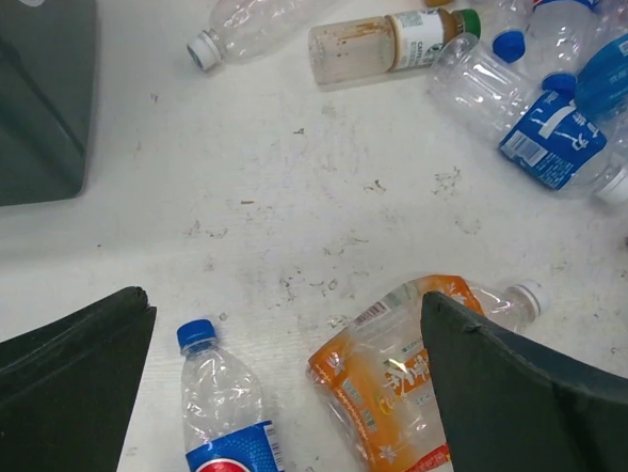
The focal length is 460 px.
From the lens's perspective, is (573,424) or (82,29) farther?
(82,29)

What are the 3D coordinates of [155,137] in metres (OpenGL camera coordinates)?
(-0.159, 0.098, -0.457)

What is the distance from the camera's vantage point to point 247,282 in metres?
0.408

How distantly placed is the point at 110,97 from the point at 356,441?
0.403m

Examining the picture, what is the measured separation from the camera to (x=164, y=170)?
17.49 inches

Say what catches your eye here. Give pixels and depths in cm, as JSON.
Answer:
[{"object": "Pepsi bottle", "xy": [223, 427], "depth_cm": 32.5}, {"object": "crushed orange bottle", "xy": [383, 384], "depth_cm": 32.0}]

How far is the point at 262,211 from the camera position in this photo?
432 millimetres

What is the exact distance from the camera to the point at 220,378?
35.5 centimetres

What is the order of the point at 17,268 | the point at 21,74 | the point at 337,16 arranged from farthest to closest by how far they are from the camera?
the point at 337,16, the point at 17,268, the point at 21,74

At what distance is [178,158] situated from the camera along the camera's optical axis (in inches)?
17.69

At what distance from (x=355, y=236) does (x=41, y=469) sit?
0.357 meters

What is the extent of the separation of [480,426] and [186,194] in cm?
38.0

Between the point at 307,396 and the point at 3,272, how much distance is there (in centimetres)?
29.2

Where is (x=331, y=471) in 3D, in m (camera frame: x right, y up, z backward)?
(0.013, -0.184, -0.356)

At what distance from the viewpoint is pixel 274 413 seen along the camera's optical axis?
0.370m

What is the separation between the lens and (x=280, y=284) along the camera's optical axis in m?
0.408

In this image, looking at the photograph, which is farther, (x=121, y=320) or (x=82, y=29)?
(x=82, y=29)

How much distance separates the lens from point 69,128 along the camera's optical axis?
386 mm
